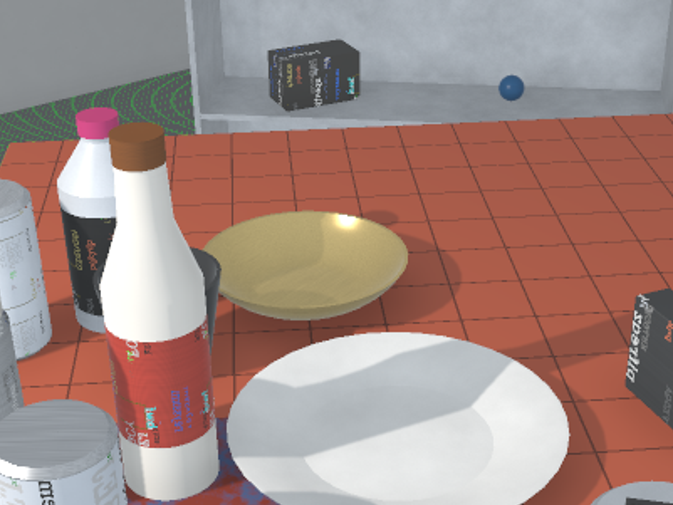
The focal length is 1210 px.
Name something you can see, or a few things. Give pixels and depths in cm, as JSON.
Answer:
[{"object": "bowl", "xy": [306, 264], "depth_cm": 100.6}, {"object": "bottle", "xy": [156, 329], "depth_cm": 68.5}]

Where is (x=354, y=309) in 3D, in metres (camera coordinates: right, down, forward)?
(0.014, 0.044, 0.915)

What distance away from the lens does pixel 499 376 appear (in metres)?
0.831

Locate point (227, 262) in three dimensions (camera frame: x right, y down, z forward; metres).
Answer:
(-0.089, 0.008, 0.981)

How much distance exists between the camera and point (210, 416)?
0.737 m

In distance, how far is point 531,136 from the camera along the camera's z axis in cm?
125.6

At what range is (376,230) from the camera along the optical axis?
999 millimetres

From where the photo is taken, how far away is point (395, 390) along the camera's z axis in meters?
0.837

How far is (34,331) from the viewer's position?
883mm

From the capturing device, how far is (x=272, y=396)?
81.5 cm

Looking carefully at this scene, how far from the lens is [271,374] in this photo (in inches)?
32.76
